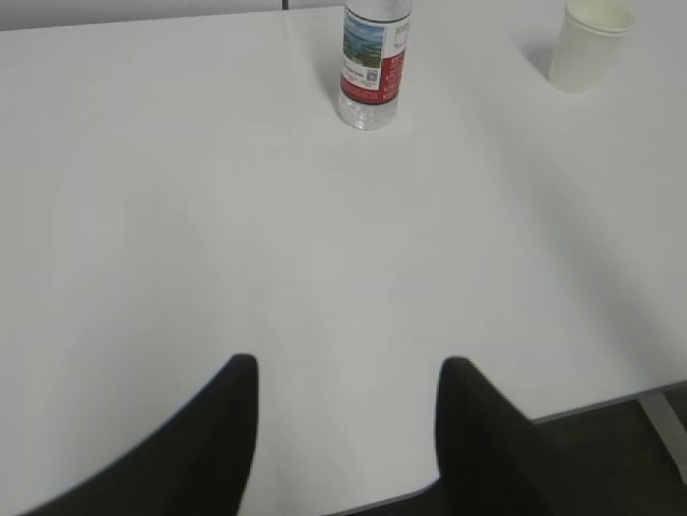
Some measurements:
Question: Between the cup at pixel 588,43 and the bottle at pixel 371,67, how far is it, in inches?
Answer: The distance is about 9.7 inches.

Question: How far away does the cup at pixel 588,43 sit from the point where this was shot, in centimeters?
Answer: About 55.5 centimeters from the camera.

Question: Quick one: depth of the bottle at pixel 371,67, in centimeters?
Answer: Maybe 48.2 centimeters.

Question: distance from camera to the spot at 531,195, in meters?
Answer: Looks like 0.495 meters.

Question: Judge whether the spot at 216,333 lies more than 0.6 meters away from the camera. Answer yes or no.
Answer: No.

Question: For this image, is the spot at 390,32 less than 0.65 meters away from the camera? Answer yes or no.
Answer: Yes.

